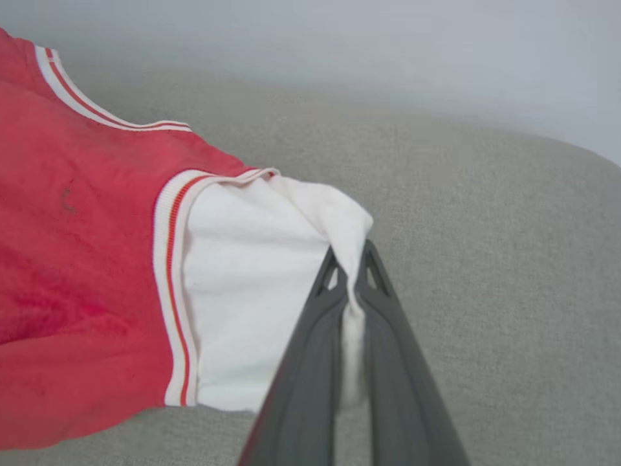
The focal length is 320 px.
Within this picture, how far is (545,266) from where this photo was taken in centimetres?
25.2

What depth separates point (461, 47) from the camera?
1.342ft

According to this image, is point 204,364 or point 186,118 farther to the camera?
point 186,118

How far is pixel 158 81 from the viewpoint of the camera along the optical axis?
37.5cm

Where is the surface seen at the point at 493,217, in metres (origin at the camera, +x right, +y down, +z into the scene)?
(0.169, -0.014, 0.275)

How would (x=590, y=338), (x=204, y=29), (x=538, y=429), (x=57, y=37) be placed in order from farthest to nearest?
(x=57, y=37) → (x=204, y=29) → (x=590, y=338) → (x=538, y=429)

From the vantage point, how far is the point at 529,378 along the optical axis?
213mm

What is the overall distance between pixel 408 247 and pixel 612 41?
400 millimetres

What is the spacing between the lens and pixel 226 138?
0.32 meters

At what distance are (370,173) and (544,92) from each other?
1.147 ft

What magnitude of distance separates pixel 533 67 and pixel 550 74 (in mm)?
28

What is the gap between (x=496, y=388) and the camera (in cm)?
21.2

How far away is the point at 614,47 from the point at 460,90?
0.648ft

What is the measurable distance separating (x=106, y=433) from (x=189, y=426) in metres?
0.05

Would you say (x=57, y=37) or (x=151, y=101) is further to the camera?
(x=57, y=37)

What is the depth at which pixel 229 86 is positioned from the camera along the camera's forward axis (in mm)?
369

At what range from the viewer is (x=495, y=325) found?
231mm

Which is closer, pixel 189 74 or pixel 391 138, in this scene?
pixel 391 138

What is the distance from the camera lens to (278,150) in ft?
1.03

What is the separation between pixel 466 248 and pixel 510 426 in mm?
134

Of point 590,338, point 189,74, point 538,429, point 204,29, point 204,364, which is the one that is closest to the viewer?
point 204,364

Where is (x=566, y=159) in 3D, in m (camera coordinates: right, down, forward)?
(0.286, -0.083, 0.318)

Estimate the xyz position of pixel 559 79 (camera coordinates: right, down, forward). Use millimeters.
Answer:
(353, -219, 401)
